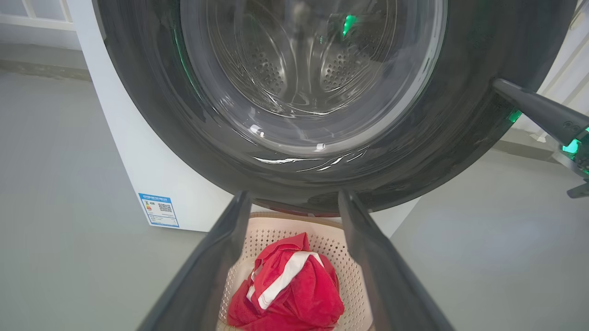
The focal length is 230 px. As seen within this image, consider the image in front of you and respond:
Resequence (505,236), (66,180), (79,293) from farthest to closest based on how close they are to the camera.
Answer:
(505,236), (66,180), (79,293)

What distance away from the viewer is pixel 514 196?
3.419 ft

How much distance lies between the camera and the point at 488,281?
648mm

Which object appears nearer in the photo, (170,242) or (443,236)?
(170,242)

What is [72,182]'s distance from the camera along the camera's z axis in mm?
574

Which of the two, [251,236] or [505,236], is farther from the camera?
[505,236]

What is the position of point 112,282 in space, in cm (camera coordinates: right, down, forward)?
(-37.3, 21.7, 44.0)

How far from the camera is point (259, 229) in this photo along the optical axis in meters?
0.512

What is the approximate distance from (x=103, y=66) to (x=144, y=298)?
16.58 inches

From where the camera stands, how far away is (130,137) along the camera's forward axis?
1.249 feet

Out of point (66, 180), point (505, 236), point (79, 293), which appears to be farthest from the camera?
point (505, 236)

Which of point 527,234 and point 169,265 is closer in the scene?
point 169,265

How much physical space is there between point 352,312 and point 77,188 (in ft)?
2.435

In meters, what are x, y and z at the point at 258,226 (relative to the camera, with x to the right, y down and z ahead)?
(-0.083, 0.116, 0.509)

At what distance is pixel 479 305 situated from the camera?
58.4 centimetres

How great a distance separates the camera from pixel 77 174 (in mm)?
593

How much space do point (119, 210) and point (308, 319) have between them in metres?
0.521

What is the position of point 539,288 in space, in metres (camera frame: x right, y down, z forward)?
(0.789, 0.364, 0.669)

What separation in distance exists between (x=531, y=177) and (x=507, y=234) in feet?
2.447

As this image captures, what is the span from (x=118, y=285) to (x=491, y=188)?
1447 millimetres

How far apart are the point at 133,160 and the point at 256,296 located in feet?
1.123

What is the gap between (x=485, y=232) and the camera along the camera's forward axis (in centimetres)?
80.9

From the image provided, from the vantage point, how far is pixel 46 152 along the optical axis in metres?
0.622
